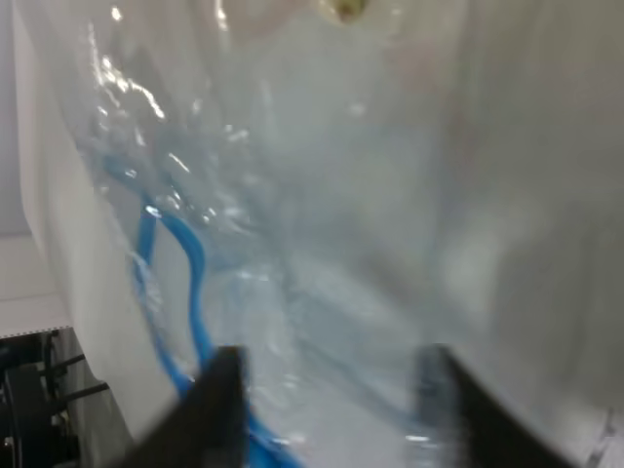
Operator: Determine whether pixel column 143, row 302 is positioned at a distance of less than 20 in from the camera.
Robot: Yes.
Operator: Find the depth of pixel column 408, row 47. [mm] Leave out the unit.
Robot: 152
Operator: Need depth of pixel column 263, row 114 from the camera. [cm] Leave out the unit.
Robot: 21.6
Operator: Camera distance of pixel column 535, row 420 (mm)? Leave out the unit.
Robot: 130
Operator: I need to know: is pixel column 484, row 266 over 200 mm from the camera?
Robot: No.
